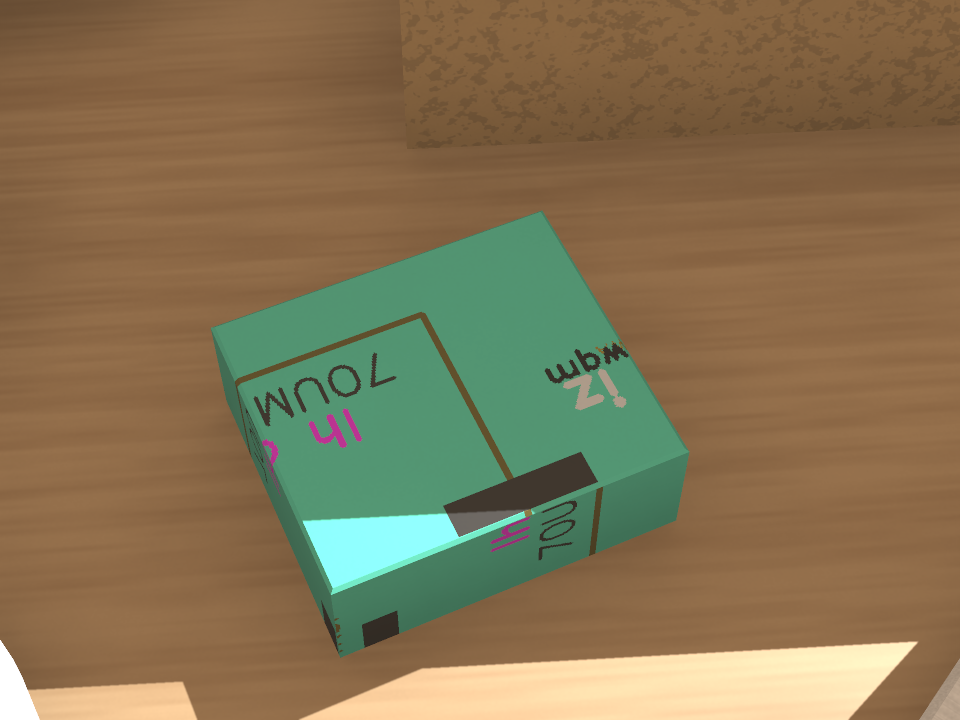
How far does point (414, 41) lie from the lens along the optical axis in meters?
0.402

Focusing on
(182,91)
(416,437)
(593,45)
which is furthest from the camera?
(182,91)

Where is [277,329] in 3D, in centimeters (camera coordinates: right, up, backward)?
(-4.2, 0.6, -36.5)

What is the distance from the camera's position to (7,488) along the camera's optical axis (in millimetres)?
377

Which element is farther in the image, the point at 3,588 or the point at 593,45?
the point at 593,45

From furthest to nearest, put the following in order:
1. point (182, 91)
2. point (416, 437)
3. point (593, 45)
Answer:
point (182, 91) → point (593, 45) → point (416, 437)

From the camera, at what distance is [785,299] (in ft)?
1.333

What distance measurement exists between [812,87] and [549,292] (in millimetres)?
99

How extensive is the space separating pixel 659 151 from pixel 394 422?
4.73 inches

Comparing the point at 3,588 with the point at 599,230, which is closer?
the point at 3,588

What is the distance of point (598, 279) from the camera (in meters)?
0.410

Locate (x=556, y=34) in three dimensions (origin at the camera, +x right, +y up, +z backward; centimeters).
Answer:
(1.8, 7.5, -40.3)

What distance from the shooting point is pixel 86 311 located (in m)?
0.404

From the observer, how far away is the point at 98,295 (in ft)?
1.334

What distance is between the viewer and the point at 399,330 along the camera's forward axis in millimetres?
365

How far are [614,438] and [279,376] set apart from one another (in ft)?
0.229

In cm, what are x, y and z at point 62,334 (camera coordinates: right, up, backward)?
(-9.6, 0.6, -40.0)

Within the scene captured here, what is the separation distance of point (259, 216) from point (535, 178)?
0.068 m

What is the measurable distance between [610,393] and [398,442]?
0.045m

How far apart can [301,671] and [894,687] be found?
0.394ft

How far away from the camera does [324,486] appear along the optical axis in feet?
1.126

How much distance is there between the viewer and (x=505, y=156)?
431mm

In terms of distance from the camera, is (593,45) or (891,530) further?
(593,45)
